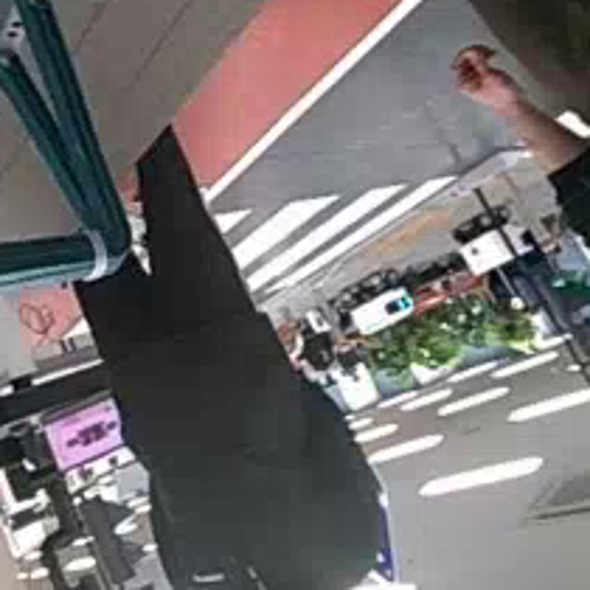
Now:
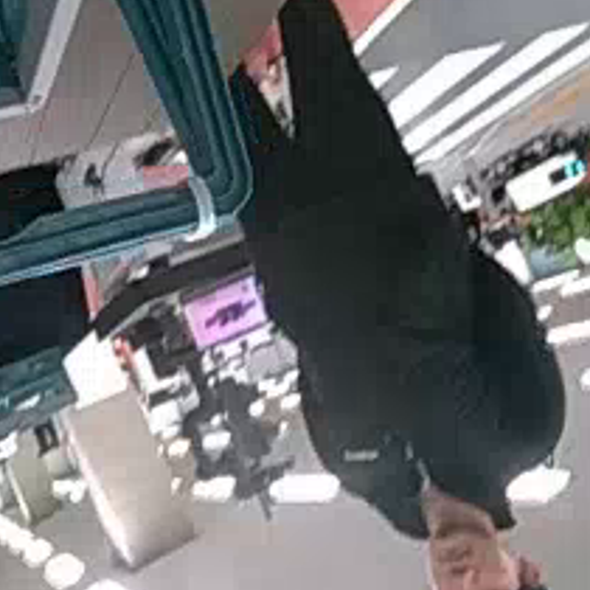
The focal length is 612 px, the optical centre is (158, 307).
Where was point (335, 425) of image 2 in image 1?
[184, 549]
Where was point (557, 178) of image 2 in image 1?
[392, 309]
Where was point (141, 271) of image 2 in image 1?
[4, 390]
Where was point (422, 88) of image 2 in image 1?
[273, 227]
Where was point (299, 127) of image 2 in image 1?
[152, 263]
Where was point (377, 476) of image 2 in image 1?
out of view
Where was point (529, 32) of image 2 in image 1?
[358, 188]
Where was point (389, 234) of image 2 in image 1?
[229, 366]
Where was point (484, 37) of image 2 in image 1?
[321, 190]
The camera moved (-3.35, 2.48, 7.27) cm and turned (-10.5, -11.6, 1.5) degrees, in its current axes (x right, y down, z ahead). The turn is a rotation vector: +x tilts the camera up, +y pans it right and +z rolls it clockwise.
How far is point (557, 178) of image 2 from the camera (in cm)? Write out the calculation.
In image 1: (392, 309)
Lens distortion: small
Corrected for the turn = (392, 309) rotated by (10.5, 11.6, -1.5) degrees = (553, 180)
Parallax in x = 553 − 557 = -4 px, too small to triangulate
Depth ≈ 673.1 cm
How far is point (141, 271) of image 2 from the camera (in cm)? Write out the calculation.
In image 1: (4, 390)
Lens distortion: small
Corrected for the turn = (4, 390) rotated by (10.5, 11.6, -1.5) degrees = (133, 278)
Parallax in x = 133 − 141 = -8 px, too small to triangulate
Depth ≈ 222.1 cm
